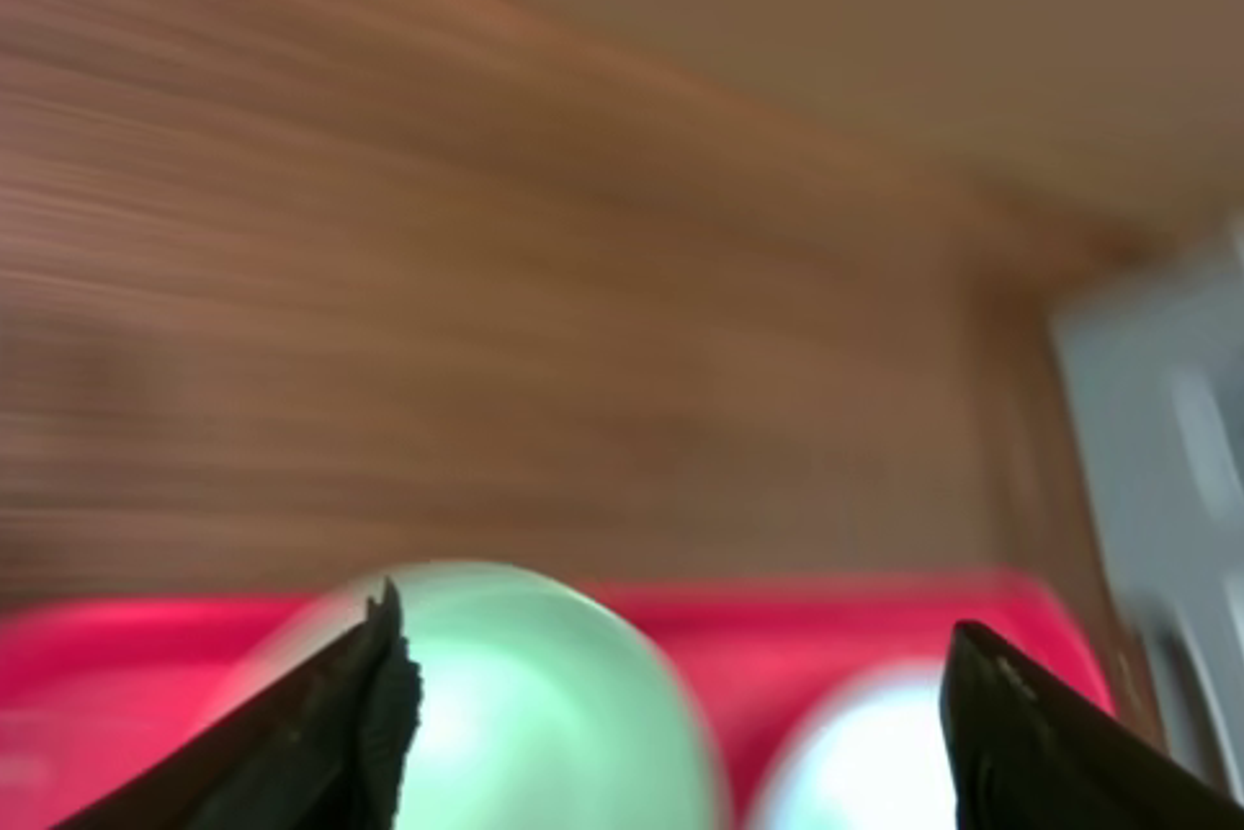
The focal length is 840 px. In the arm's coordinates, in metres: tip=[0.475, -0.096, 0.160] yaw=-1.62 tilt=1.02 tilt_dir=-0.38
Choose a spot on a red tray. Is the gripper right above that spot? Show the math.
Red tray: at (27, 717)
Spot straight below the gripper: (379, 745)
Error right in the picture ≈ -0.081 m
Error up in the picture ≈ 0.002 m
Picture right, in the arm's axes = (cos(yaw), sin(yaw)) = (cos(-1.62), sin(-1.62)) = (-0.049, -0.999)
Picture up, in the arm's axes = (-sin(yaw), cos(yaw)) = (0.999, -0.049)
Move = error right × picture right + error up × picture up = -0.081 × (-0.049, -0.999) + 0.002 × (0.999, -0.049) = (0.006, 0.081) m
Goal = tip + move = (0.475, -0.096) + (0.006, 0.081) = (0.481, -0.015) m
Length of the move = √(0.006² + 0.081²) = 0.081 m
Lined up (within 0.02 m)? 0.081 ≥ 0.02, so no
